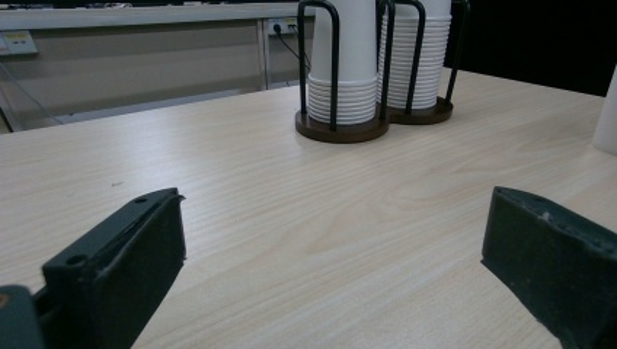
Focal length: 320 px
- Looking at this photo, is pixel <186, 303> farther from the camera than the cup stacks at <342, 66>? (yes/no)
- No
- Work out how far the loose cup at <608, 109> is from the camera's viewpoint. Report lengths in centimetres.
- 29.2cm
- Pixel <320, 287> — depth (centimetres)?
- 16.1cm
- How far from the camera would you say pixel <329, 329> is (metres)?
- 0.140m
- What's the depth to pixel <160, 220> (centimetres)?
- 7.8cm
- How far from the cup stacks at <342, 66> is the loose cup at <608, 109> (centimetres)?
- 25.2cm
